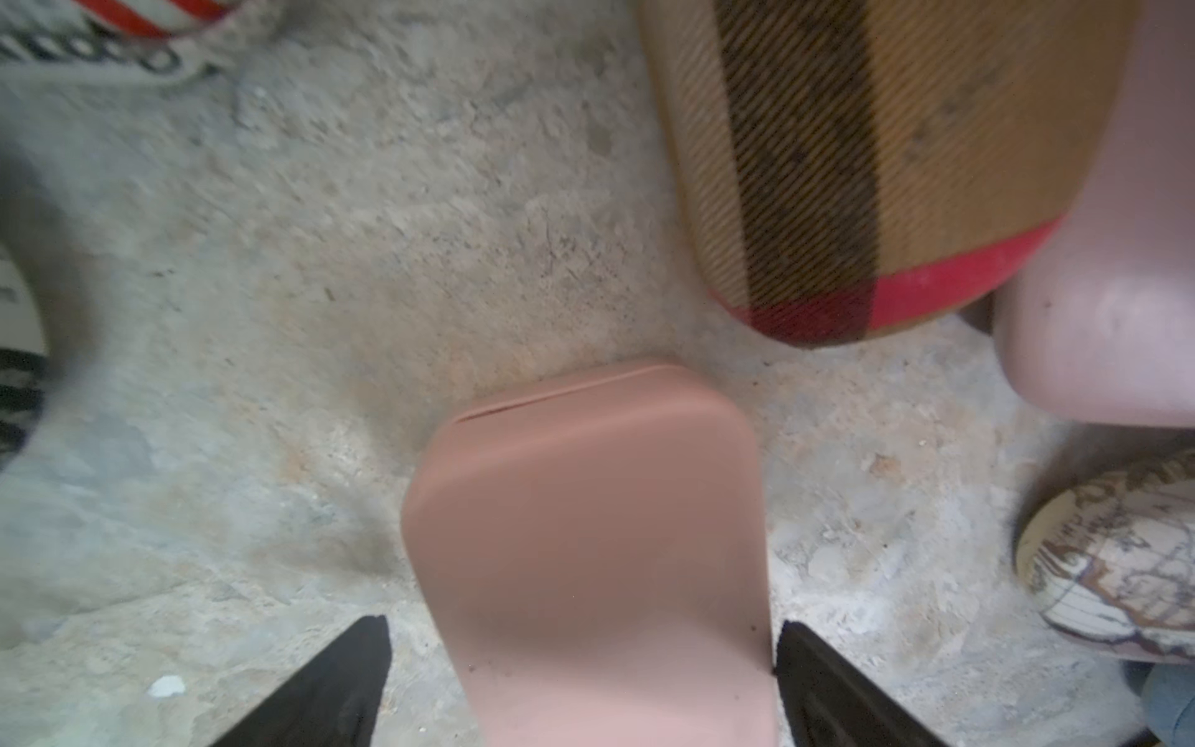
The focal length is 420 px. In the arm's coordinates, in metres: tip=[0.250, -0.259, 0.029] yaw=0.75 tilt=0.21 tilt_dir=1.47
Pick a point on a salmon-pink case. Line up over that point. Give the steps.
Salmon-pink case: pixel (582, 509)
Going straight down, the gripper lands at: (581, 627)
Gap right in the image ≈ -0.001 m
Gap up in the image ≈ 0.037 m
Image right, in the arm's axes = (cos(yaw), sin(yaw)) = (cos(0.75), sin(0.75)) = (0.732, 0.682)
Image up, in the arm's axes = (-sin(yaw), cos(yaw)) = (-0.682, 0.732)
Move = gap right · image right + gap up · image up = -0.001 · (0.732, 0.682) + 0.037 · (-0.682, 0.732) = (-0.026, 0.026) m
Target = tip + move = (0.250, -0.259) + (-0.026, 0.026) = (0.224, -0.233) m
Distance to move = √((-0.026)² + 0.026²) = 0.037 m
Lined up before the move (within 0.02 m)? 0.037 ≥ 0.02, so no
